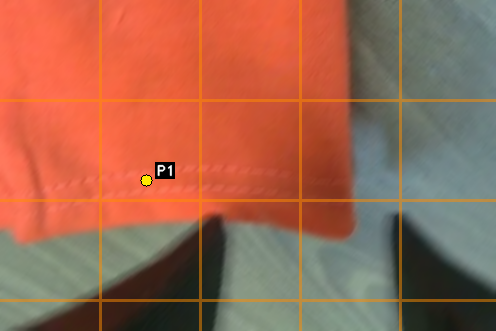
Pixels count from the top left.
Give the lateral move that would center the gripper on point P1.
left: 0.045 m
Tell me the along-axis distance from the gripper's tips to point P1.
0.019 m
